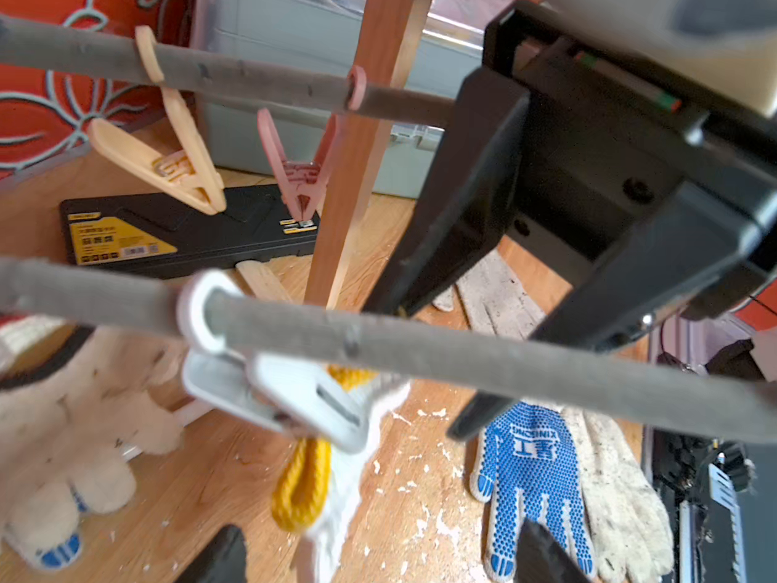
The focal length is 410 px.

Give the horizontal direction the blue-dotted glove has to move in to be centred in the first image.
left

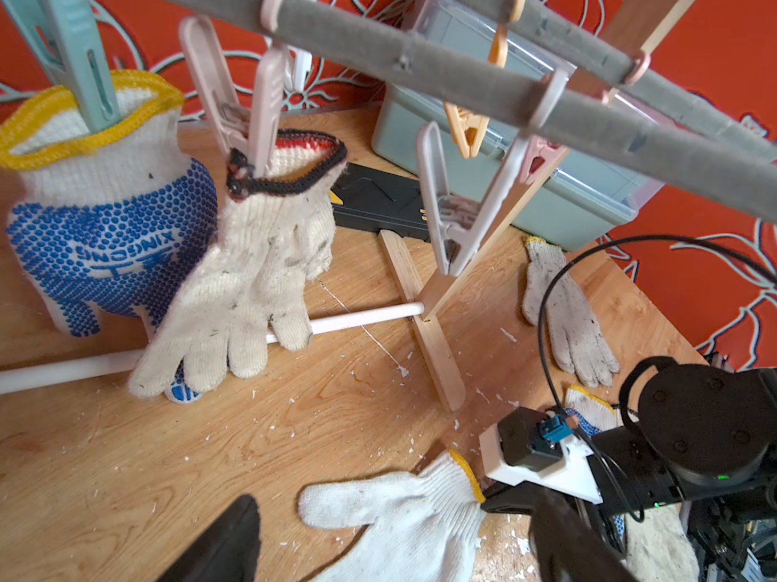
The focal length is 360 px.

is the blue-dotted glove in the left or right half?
left

